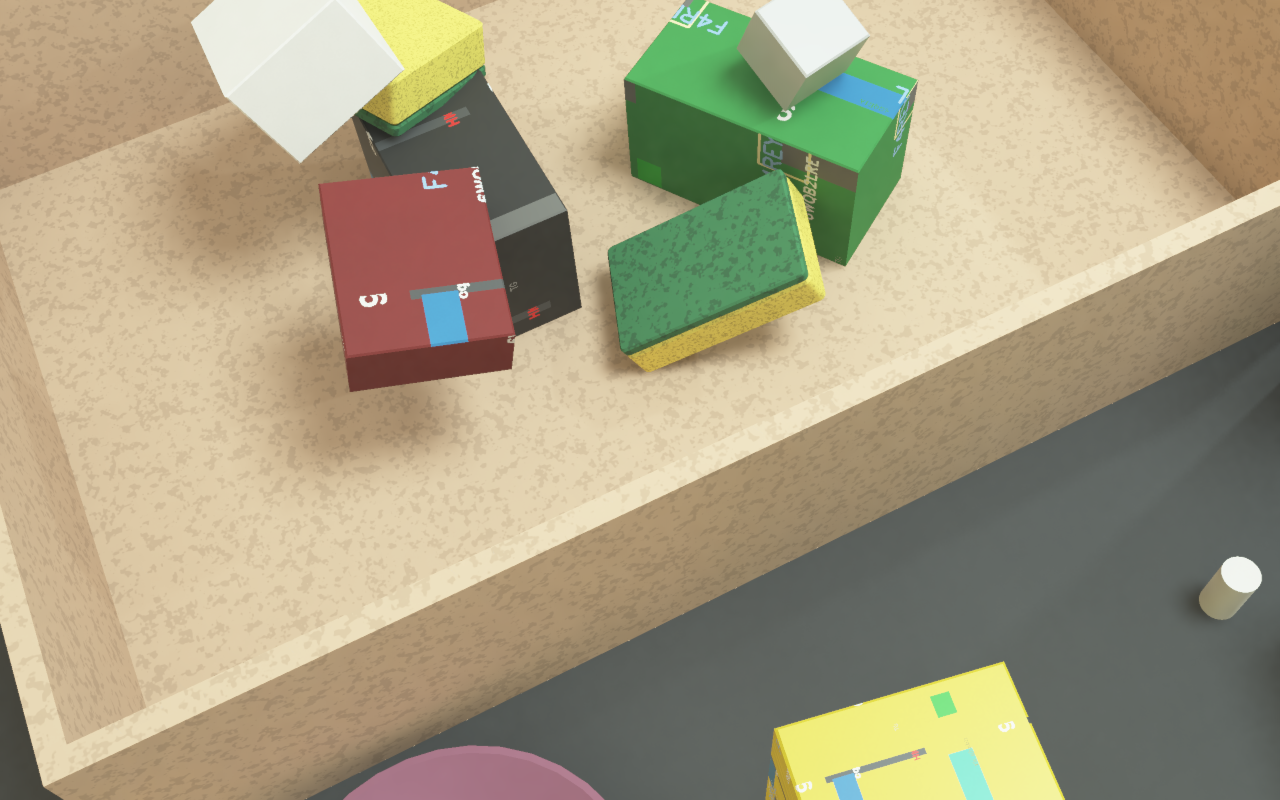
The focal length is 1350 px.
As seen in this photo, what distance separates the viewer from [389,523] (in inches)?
24.38

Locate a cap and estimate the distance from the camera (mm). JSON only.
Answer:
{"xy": [1230, 588], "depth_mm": 556}

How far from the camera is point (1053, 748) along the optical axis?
555 millimetres

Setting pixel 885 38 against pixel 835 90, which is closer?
pixel 835 90

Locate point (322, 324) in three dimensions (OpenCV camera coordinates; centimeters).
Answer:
(-16.0, -3.8, 67.9)

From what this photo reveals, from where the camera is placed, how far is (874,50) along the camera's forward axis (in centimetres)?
75.7

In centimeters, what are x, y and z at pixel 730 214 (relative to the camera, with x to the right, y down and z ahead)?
(4.3, -8.7, 63.4)

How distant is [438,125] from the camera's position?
63.8 centimetres

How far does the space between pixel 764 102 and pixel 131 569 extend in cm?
36.5

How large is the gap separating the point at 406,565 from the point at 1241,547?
372 mm

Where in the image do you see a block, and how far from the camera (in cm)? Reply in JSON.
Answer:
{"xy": [801, 46], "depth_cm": 60.5}

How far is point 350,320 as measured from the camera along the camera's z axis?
1.778 ft

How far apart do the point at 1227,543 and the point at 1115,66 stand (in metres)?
0.28

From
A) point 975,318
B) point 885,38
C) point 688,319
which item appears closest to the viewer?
point 688,319

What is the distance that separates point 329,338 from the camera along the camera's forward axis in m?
0.67

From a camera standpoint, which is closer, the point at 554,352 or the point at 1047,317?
the point at 1047,317

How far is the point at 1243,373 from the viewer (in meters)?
0.64

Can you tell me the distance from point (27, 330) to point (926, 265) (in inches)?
17.94

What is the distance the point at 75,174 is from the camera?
0.74 m
